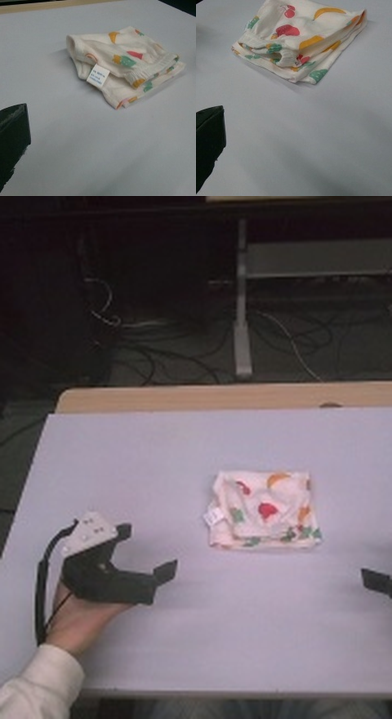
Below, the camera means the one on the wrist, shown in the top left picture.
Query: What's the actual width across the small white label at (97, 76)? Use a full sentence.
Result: The small white label at (97, 76) is approximately 2.0 cm in width.
